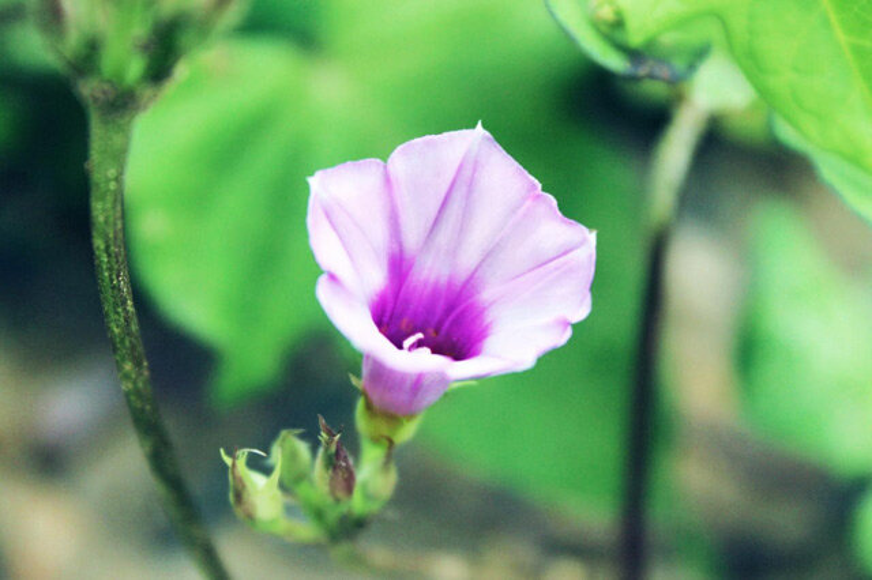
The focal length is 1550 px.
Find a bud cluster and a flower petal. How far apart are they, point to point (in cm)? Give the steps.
Bud cluster: pixel (320, 479), depth ≈ 10.1 cm
Flower petal: pixel (455, 199), depth ≈ 9.3 cm
Difference in the image plane ≈ 2.0 cm
Depth difference = 10.1 - 9.3 = 0.8 cm
Straight-line distance = sqrt(difference in the image plane^2 + depth difference^2) = sqrt(2.0^2 + 0.8^2) = 2.2 cm
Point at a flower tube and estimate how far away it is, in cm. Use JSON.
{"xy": [444, 266], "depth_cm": 9.5}
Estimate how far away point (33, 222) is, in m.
0.161
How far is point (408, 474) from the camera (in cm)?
15.5
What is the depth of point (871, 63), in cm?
10.2
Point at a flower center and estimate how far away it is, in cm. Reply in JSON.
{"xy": [432, 317], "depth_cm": 9.7}
